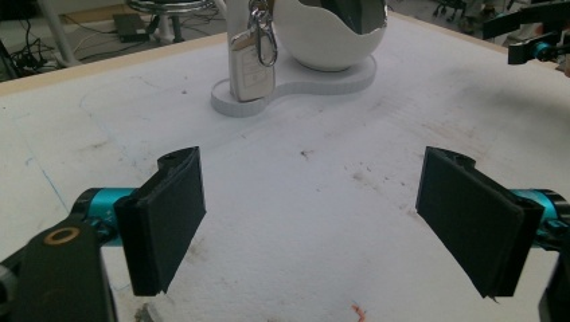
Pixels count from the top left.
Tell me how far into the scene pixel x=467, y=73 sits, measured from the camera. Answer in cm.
Around 43.9 cm.
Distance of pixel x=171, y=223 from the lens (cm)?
Its depth is about 8.0 cm.
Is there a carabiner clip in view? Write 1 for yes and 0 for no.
1
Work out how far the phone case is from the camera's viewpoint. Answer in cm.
I don't see the phone case anywhere in the frame.
